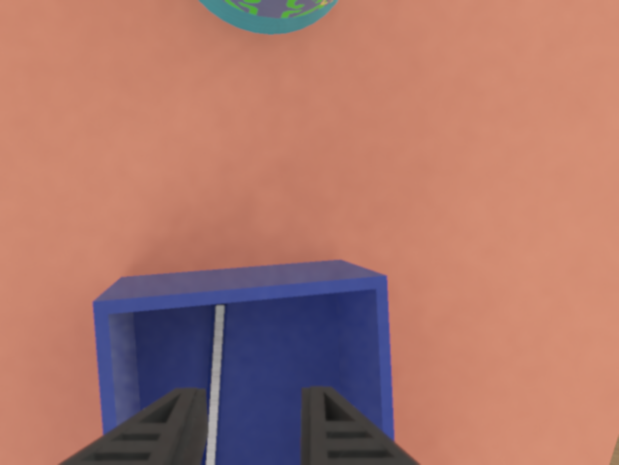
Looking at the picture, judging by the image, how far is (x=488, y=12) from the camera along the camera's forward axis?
18.4 centimetres

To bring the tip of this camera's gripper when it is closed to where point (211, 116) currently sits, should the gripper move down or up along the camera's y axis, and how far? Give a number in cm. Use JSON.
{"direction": "up", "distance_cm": 7.0}

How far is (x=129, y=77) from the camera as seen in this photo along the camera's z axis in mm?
158

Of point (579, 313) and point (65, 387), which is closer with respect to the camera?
point (65, 387)

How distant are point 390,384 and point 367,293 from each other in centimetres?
2.5

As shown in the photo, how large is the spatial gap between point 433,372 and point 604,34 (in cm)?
14.7

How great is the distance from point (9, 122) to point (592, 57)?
20.9cm

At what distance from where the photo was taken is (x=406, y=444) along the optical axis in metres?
0.18

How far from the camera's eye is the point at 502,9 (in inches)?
7.29

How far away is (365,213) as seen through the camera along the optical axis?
0.18m

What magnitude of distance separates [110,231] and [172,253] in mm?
20

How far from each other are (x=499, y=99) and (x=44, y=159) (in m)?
0.16

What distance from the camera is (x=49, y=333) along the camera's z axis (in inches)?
6.16

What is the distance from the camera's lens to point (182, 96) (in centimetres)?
16.2

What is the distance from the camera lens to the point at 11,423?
0.509 feet

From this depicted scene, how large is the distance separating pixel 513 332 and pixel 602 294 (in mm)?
42

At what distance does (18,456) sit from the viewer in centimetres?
15.6

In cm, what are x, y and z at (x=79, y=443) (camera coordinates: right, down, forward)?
(-7.4, 6.7, 16.0)

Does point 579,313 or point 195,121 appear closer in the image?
point 195,121

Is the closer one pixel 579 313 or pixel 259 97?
pixel 259 97

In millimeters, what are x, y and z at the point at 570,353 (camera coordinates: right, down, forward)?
(104, 48, 198)

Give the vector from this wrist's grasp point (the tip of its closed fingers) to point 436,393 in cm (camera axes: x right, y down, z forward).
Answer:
(5.7, 2.8, 9.6)

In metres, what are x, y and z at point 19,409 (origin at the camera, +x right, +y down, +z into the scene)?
(-0.090, 0.055, 0.155)

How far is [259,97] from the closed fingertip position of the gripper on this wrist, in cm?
10.9

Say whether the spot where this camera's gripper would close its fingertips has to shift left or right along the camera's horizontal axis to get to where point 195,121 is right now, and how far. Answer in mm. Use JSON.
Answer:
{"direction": "left", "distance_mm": 27}
